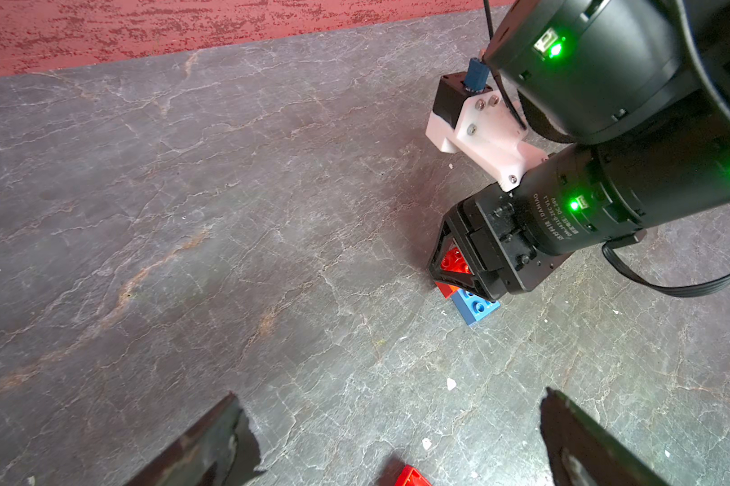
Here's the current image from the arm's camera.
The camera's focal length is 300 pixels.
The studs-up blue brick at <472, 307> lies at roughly 0.287 m from the camera.
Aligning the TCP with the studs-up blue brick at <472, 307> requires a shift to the right.
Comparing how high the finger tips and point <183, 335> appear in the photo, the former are lower.
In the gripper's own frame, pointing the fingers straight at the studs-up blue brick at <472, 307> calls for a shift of 0.075 m right and 0.097 m down.
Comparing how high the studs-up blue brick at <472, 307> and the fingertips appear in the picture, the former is higher.
